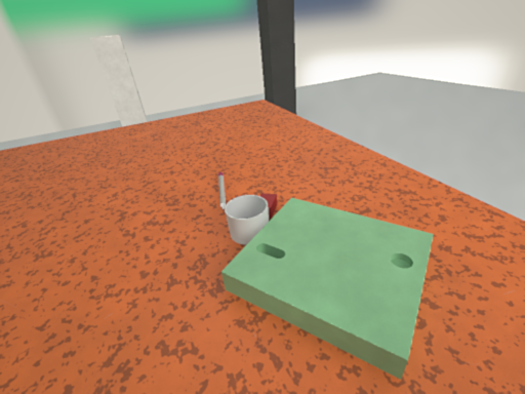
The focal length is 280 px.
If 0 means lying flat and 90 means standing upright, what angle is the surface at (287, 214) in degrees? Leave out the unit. 0
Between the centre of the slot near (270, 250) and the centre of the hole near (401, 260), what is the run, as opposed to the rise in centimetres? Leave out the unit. 14.0
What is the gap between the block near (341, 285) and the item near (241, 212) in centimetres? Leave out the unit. 0.6
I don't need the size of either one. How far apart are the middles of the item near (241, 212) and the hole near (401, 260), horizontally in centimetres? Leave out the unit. 19.7
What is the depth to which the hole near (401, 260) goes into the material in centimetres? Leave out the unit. 0.9
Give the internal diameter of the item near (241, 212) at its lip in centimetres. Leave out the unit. 5.5
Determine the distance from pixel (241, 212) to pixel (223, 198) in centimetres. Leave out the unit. 6.7
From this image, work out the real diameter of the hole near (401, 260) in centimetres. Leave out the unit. 2.2
